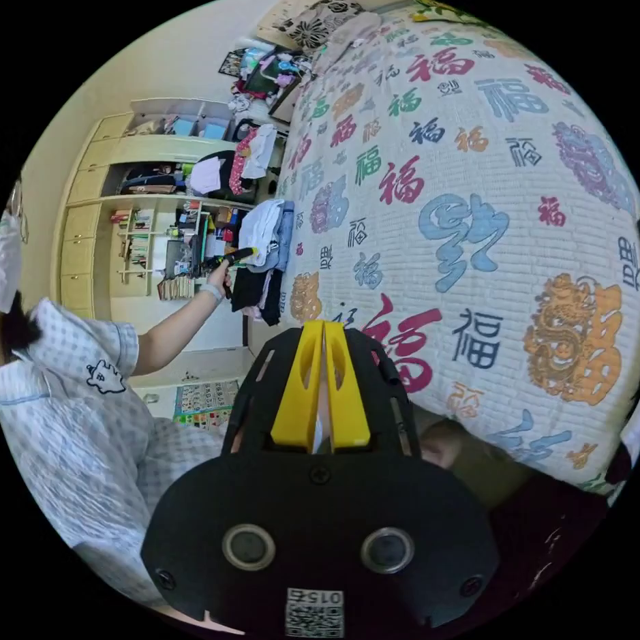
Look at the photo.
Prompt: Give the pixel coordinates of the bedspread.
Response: [472, 199]

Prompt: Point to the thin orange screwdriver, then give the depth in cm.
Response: not found

